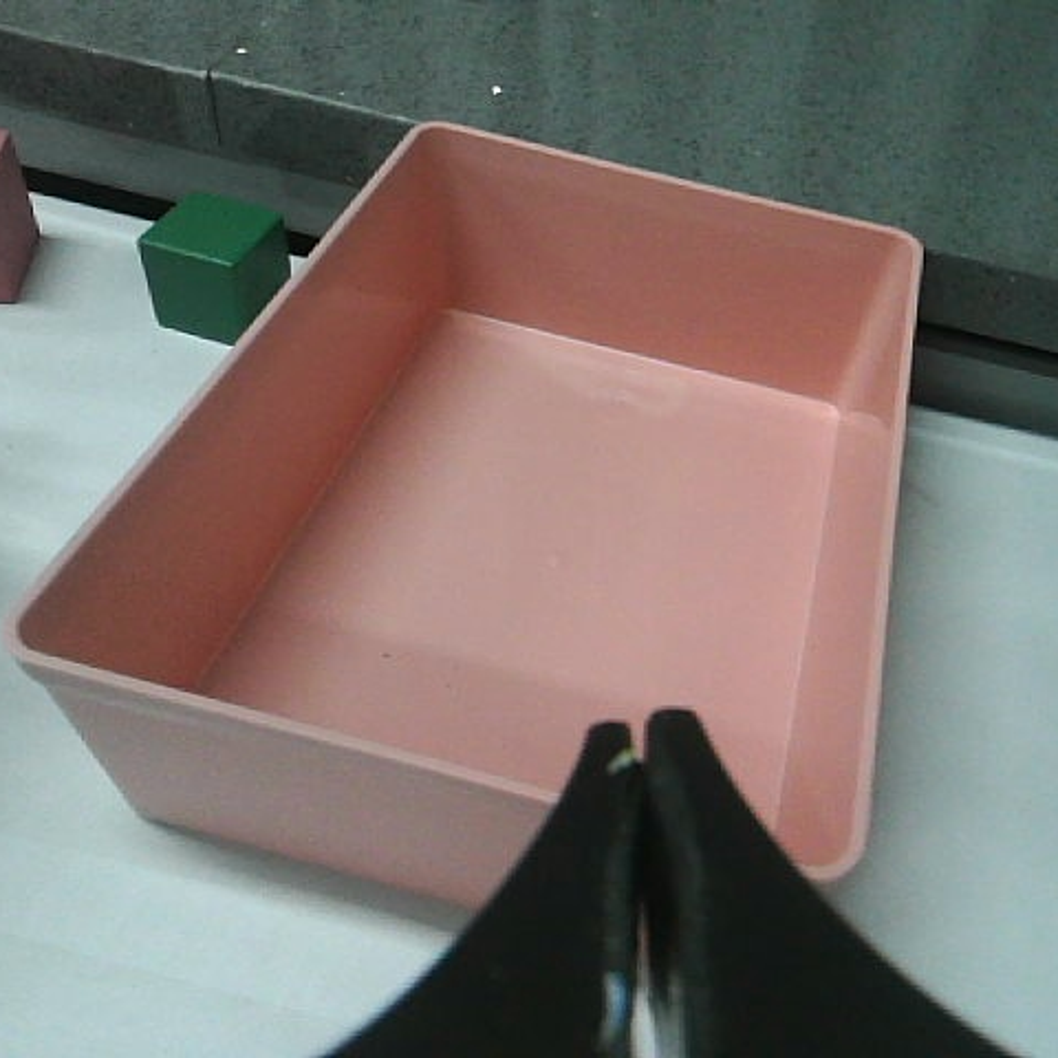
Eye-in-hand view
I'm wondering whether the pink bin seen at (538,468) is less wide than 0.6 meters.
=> yes
